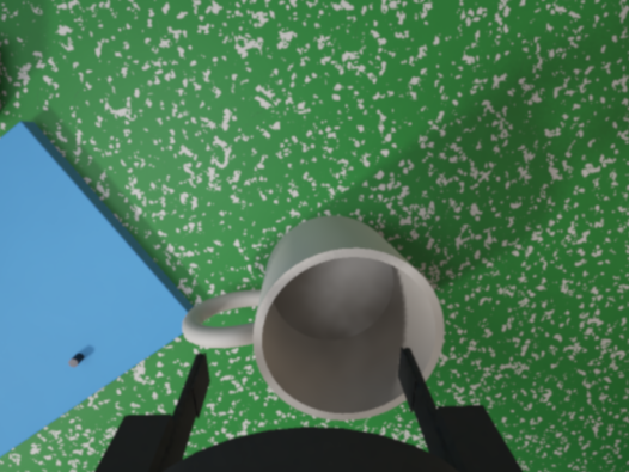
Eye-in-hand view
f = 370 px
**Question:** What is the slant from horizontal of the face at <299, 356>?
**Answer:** about 90 deg

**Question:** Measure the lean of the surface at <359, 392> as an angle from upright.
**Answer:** about 0 deg

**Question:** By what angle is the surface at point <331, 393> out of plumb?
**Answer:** about 0 deg

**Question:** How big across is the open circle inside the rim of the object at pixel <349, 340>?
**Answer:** about 79 mm

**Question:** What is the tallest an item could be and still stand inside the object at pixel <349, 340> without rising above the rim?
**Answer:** about 69 mm

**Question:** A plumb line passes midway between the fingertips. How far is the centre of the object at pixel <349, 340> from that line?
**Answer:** about 21 mm

